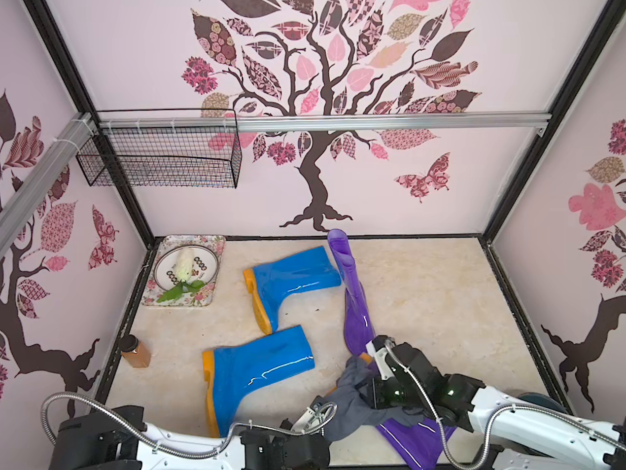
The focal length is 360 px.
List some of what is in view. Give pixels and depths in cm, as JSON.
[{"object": "white flower with leaves", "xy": [184, 259], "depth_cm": 110.8}, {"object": "patterned plate", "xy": [205, 265], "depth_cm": 114.5}, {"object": "brown bottle black cap", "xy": [136, 353], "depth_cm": 87.6}, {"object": "floral tray", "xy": [155, 291], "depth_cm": 108.6}]
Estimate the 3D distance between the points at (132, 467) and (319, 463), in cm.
29.6
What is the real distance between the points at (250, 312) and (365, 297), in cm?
34.0
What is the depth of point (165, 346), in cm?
97.7
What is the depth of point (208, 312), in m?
1.043
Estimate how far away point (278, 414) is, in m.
0.860
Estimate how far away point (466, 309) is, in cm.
104.8
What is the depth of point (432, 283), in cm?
111.3
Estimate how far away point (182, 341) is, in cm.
98.9
